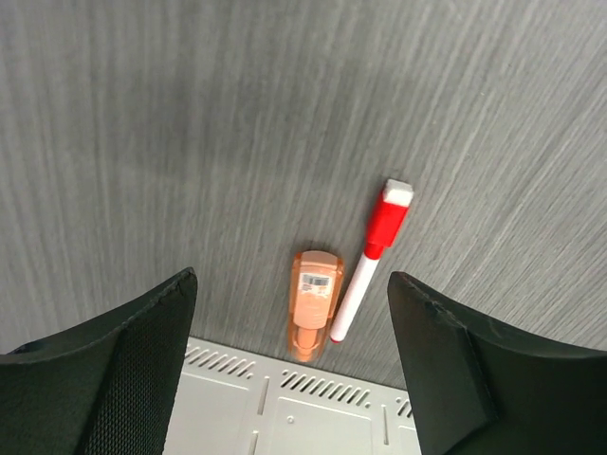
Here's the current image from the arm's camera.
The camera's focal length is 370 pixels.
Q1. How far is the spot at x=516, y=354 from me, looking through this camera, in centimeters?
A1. about 6.4 cm

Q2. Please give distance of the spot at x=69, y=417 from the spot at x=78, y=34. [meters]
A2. about 0.149 m

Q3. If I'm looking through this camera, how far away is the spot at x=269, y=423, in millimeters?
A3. about 220 mm

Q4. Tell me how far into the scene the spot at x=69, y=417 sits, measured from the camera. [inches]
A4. about 2.5 in

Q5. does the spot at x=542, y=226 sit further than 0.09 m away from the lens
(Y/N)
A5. Y

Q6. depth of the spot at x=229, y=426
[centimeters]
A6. about 21.2 cm

